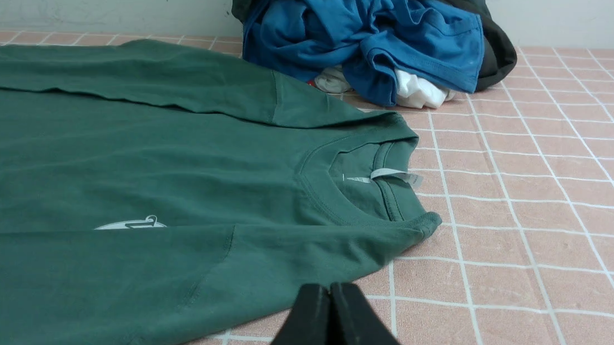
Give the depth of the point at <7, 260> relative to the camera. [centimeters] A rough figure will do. 35 cm
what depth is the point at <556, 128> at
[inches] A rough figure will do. 20 in
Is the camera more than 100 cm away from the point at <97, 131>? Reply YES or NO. NO
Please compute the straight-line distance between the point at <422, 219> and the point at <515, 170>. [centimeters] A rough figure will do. 12 cm
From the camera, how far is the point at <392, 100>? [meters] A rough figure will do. 0.53 m
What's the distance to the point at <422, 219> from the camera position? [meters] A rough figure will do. 0.38 m
